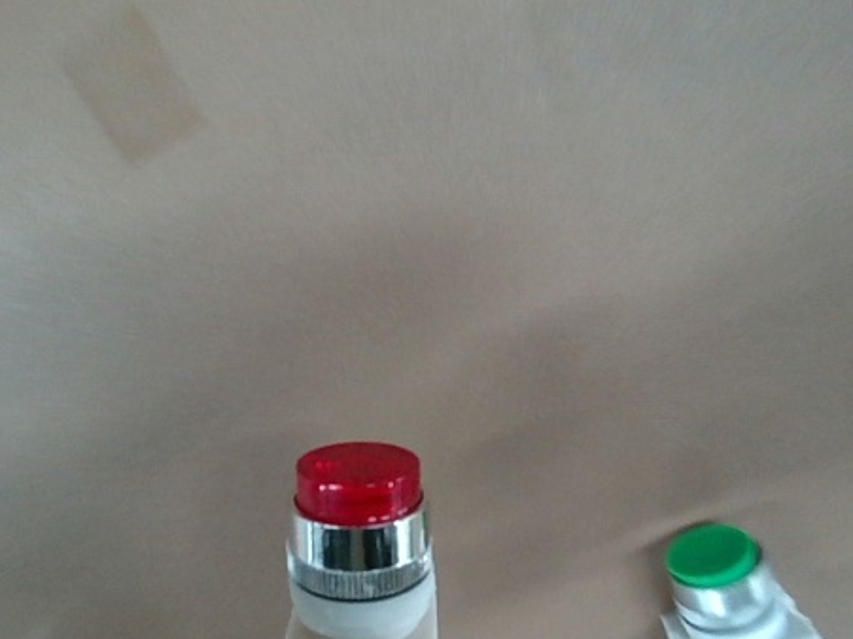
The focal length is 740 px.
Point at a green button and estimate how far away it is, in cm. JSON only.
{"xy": [712, 554], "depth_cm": 20.4}
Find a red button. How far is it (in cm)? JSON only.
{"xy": [362, 483], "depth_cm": 13.5}
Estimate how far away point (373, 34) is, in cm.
17.0
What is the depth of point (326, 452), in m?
0.15
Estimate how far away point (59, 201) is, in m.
0.18
